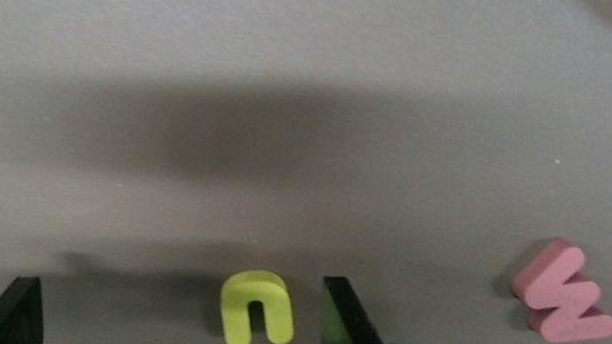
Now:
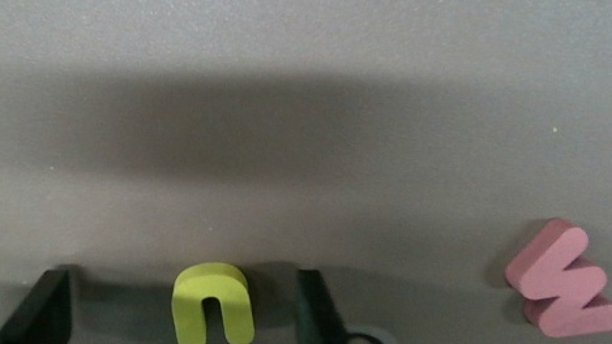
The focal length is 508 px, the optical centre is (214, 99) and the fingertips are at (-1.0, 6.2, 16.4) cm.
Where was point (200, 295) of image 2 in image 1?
[246, 299]
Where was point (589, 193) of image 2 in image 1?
[586, 217]
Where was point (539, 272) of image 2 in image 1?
[542, 286]
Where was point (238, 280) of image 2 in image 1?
[280, 287]
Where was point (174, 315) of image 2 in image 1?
[222, 316]
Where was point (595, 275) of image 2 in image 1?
[591, 289]
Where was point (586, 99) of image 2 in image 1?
[585, 136]
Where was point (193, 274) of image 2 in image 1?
[241, 280]
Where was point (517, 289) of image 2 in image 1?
[522, 300]
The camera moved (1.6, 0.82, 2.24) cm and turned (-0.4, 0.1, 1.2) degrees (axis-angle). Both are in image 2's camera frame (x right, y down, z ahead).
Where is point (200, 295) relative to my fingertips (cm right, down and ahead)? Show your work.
Match in image 1: (246, 299)
Lens distortion: small
Without the rotation = (246, 299) rotated by (0.4, -0.1, -1.2) degrees = (249, 294)
Disparity in x = 249 - 200 = 49 px
Pixels from centre = 249 - 214 = 35 px
Depth = (focal length × move right - pixels from centre × move ahead) / disparity = (508 × 1.6 - 35 × 2.24) / 49 = (812.8 - 78.4) / 49 = 734.4 / 49 = 15.0 cm
Right of the camera = (x - centre x) × depth / focal length = (200 - 214) × 15.0 / 508 = -0.4 cm
Down from the camera = (y - centre y) × depth / focal length = (295 - 99) × 15.0 / 508 = 5.8 cm
Offset = (right, down, depth) - fingertips = (-0.4, 5.8, 15.0) - (-1.0, 6.2, 16.4) = (0.6, -0.4, -1.4) cm
Between the fingers? yes
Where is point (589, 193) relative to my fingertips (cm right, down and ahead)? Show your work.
Match in image 1: (586, 217)
Lens distortion: small
Without the rotation = (586, 217) rotated by (0.4, -0.1, -1.2) degrees = (586, 205)
Disparity in y = 205 - 193 = 12 px
Pixels from centre = 205 - 99 = 106 px
Depth = (focal length × move down - pixels from centre × move ahead) / disparity = (508 × 0.82 - 106 × 2.24) / 12 = (416.56 - 237.44) / 12 = 179.12 / 12 = 14.9 cm
Right of the camera = (x - centre x) × depth / focal length = (589 - 214) × 14.9 / 508 = 11.0 cm
Down from the camera = (y - centre y) × depth / focal length = (193 - 99) × 14.9 / 508 = 2.8 cm
Offset = (right, down, depth) - fingertips = (11.0, 2.8, 14.9) - (-1.0, 6.2, 16.4) = (12.0, -3.4, -1.5) cm
Between the fingers? no
